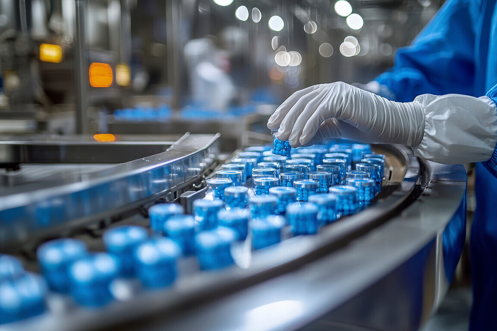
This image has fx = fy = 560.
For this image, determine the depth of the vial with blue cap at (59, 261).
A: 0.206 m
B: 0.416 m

B

